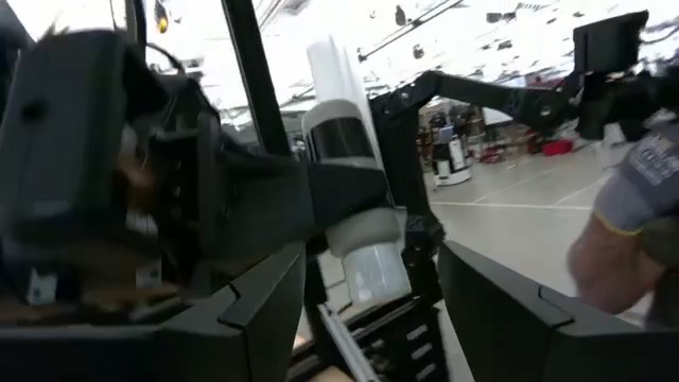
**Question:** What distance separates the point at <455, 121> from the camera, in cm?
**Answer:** Approx. 527.3 cm.

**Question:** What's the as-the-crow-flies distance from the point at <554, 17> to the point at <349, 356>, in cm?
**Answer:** Approx. 524.6 cm.

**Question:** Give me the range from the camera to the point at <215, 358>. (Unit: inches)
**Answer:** Approx. 1.9 in.

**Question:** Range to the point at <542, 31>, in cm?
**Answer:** Approx. 437.4 cm.

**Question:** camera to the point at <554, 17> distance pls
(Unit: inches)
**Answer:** Approx. 169.0 in.

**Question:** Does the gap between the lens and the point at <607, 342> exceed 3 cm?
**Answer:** Yes.

